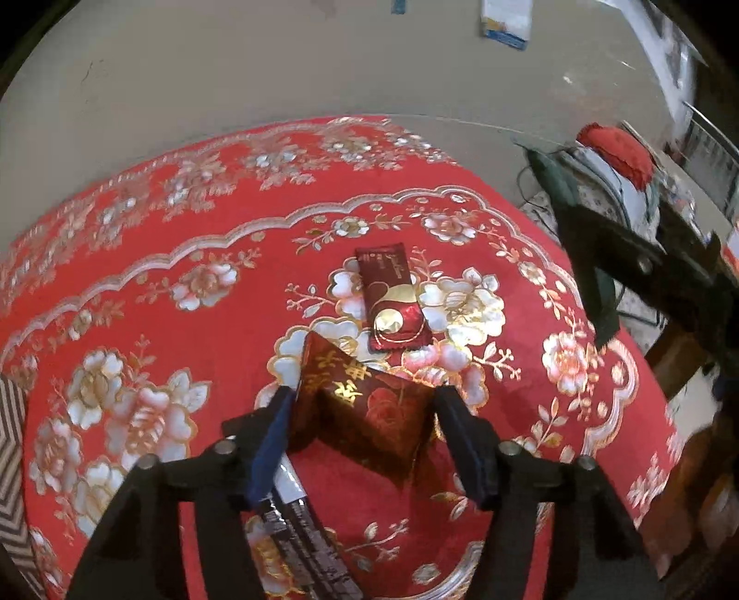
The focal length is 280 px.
> Give me the depth of the gold disc @ column 388, row 321.
A: 154 mm
B: 85 mm
C: 47 mm
A: 154 mm
> The red flowered tablecloth @ column 139, row 277 and the spot at column 395, row 419: which is further from the camera?
A: the spot at column 395, row 419
B: the red flowered tablecloth @ column 139, row 277
B: the red flowered tablecloth @ column 139, row 277
> between the spot at column 181, row 227 and the spot at column 154, row 159 which is further from camera
A: the spot at column 154, row 159
B: the spot at column 181, row 227
A: the spot at column 154, row 159
> For the dark striped bar packet @ column 305, row 536 and the spot at column 272, row 329, which is farther from the camera?
A: the dark striped bar packet @ column 305, row 536
B: the spot at column 272, row 329
B: the spot at column 272, row 329
